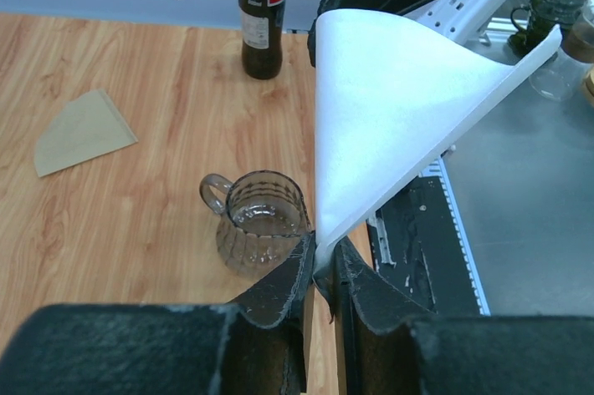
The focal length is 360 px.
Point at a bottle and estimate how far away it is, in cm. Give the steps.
Position in the image: (262, 23)
Edge pixels: (243, 36), (280, 36)
Span in pixels = 280 - 243 = 37 px
Physical span ~ 5.2 cm
Depth = focal length * physical span / span in pixels = 360 * 5.2 / 37 = 50.6 cm
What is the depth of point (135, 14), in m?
0.619
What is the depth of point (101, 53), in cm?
55.5
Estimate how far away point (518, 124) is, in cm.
60.4
